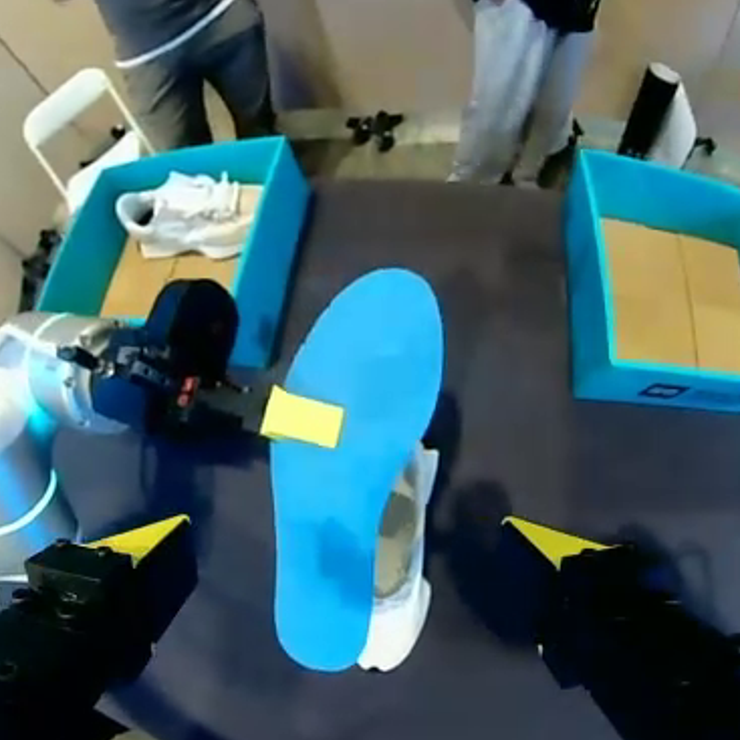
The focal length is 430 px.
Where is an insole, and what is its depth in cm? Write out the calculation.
Location: (370, 357)
Edge pixels: (273, 444), (393, 480)
Span in pixels = sqrt((393 - 273)^2 + (480 - 444)^2) = 125 px
Real span: about 7.0 cm
Distance from the camera = focal length * real span / span in pixels = 430 * 7.0 / 125 = 24.1 cm
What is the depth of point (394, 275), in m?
0.258
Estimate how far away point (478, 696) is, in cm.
40.1
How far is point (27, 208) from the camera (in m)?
1.647
